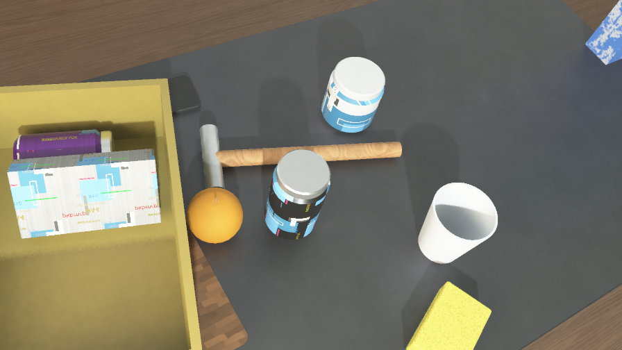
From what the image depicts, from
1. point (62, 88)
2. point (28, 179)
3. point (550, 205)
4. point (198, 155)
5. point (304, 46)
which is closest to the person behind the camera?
point (28, 179)

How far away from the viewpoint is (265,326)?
74.2cm

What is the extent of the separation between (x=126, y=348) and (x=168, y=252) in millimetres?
134

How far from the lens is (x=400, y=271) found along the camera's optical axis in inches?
32.27

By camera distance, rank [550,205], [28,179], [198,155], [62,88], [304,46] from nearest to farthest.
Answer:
1. [28,179]
2. [62,88]
3. [198,155]
4. [550,205]
5. [304,46]

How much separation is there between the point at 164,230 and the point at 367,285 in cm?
29.1

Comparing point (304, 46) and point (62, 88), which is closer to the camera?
point (62, 88)

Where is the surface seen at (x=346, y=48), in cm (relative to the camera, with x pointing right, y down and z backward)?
(6.4, -23.0, -104.3)

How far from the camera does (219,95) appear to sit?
0.933 meters

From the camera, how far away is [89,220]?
73.9 centimetres

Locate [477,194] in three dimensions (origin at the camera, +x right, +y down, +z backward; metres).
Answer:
(0.232, 0.028, -0.800)

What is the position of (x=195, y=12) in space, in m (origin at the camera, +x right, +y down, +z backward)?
(-0.391, -0.549, -1.942)

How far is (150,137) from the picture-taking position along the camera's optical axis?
2.829 ft

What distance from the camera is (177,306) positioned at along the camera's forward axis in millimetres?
733

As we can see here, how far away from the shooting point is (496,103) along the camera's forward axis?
103.5 cm

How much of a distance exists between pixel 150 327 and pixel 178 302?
4.5 cm

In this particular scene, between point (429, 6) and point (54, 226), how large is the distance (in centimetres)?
80.9

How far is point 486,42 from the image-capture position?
1120mm

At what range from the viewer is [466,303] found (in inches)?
30.30

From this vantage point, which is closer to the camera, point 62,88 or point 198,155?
point 62,88

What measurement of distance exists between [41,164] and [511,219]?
2.238 feet

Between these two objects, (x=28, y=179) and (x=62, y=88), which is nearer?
(x=28, y=179)

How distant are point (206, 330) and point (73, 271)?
18.6 centimetres
